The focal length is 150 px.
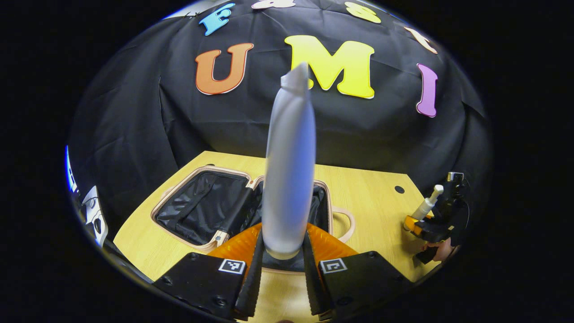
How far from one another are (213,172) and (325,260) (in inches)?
18.41

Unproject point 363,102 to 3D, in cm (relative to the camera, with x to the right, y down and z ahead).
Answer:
(28.7, -25.6, 43.0)

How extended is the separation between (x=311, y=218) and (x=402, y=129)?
1.805 ft

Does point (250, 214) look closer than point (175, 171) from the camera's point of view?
Yes

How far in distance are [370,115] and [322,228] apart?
0.476m

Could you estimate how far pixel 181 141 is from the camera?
626mm

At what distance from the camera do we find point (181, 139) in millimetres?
621

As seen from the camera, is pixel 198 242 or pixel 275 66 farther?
pixel 275 66

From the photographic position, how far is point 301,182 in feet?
0.291

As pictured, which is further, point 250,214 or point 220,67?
point 220,67

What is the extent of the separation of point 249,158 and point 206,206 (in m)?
0.356

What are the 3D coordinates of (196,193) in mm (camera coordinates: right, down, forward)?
(-268, 103, 351)

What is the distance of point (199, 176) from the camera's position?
1.390 ft

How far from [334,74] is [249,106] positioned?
35.7 cm

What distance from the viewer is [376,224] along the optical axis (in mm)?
326

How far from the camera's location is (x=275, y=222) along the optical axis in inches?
3.80

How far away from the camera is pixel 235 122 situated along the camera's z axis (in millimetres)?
559

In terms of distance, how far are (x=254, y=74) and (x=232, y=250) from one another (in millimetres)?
591

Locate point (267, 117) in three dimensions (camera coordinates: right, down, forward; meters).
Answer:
(-0.073, -0.202, 0.530)

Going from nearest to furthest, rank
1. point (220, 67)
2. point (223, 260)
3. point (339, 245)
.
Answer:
1. point (223, 260)
2. point (339, 245)
3. point (220, 67)

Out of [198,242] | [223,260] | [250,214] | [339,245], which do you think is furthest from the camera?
[250,214]

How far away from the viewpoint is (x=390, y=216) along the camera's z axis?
0.344 metres

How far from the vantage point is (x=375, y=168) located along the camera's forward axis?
0.569 metres
